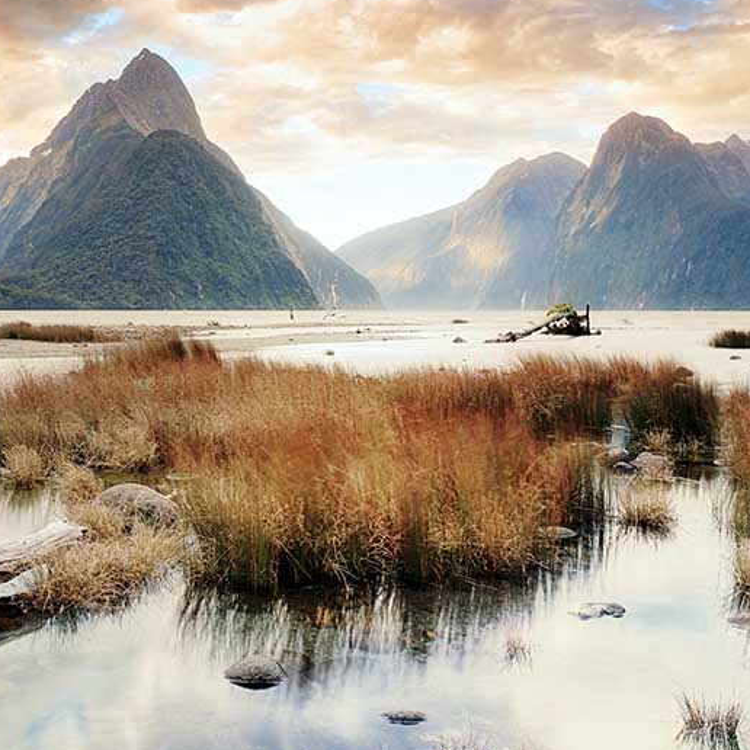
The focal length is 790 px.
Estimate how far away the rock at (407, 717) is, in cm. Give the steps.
Edge pixels: (383, 718), (427, 718)
Actual size ≈ 27.6 cm
Size in pixels = 427 - 383 = 44 px
Distance from the camera = focal length × actual size / size in pixels = 790 × 27.6 / 44 = 495.5 cm
